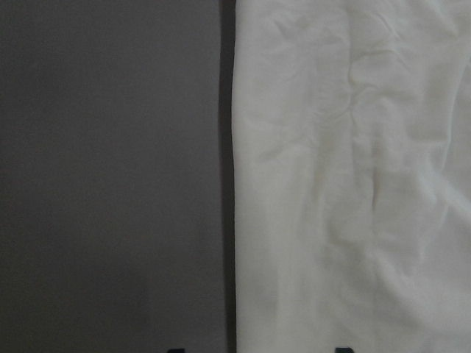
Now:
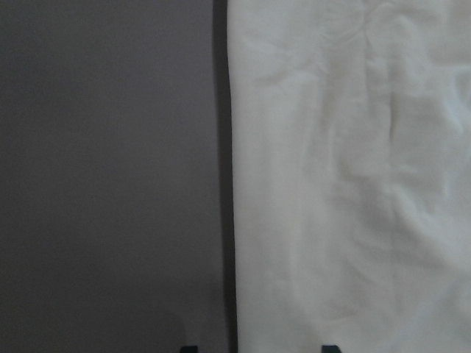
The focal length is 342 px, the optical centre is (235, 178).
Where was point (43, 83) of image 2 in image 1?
[71, 158]
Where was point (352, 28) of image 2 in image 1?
[340, 108]
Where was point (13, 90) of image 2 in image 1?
[45, 164]
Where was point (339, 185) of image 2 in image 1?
[328, 249]
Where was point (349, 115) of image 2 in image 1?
[337, 185]
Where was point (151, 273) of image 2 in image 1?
[160, 330]
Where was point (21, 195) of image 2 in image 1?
[49, 259]
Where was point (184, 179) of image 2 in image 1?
[191, 244]
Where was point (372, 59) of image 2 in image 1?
[358, 136]
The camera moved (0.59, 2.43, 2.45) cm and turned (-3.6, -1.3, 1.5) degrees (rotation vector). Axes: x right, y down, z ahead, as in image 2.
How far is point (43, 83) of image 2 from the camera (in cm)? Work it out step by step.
In image 1: (71, 158)
Lens distortion: small
Without the rotation = (71, 158) rotated by (3.6, 1.3, -1.5) degrees = (79, 141)
Shift in y = 141 − 83 = 58 px
Pixels from centre = 141 − 178 = -37 px
Depth = (focal length × move down − pixels from centre × move ahead) / shift = (342 × 2.43 − (-37) × 2.45) / 58 = (831.06 − (-90.65)) / 58 = 921.71 / 58 = 15.9 cm
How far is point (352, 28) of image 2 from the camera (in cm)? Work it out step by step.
In image 1: (340, 108)
Lens distortion: small
Without the rotation = (340, 108) rotated by (3.6, 1.3, -1.5) degrees = (348, 82)
Shift in y = 82 − 28 = 54 px
Pixels from centre = 82 − 178 = -96 px
Depth = (focal length × move down − pixels from centre × move ahead) / shift = (342 × 2.43 − (-96) × 2.45) / 54 = (831.06 − (-235.2)) / 54 = 1066.26 / 54 = 19.7 cm
